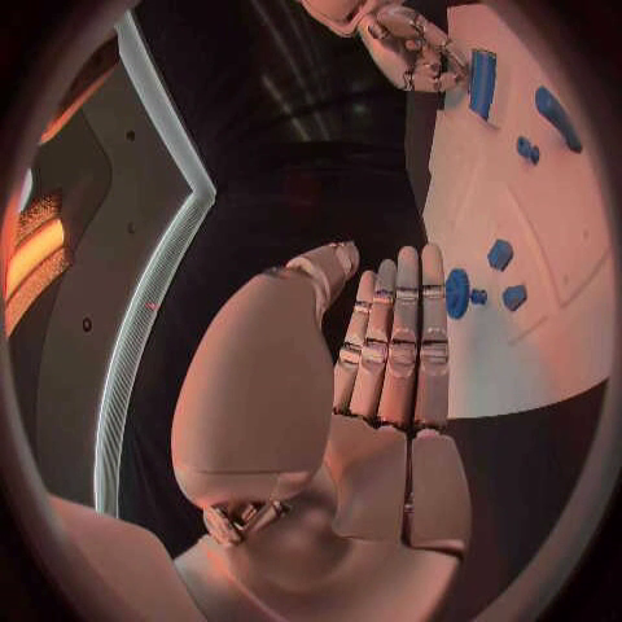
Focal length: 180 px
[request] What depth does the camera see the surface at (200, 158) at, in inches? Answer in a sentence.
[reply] The depth of the surface at (200, 158) is 53.0 in.
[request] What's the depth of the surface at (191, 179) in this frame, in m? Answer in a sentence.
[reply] The surface at (191, 179) appears at a camera distance of 1.314 m.
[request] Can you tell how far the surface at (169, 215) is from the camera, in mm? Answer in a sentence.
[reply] From the viewpoint of this photo, the surface at (169, 215) is 1215 mm away.
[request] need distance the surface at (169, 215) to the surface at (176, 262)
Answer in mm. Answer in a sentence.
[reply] The segment joining the surface at (169, 215) and the surface at (176, 262) has a length of 369 mm.
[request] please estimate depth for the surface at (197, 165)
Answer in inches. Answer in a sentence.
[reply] The surface at (197, 165) has a depth from the camera of 52.7 in.
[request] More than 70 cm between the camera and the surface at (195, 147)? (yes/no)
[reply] Yes.
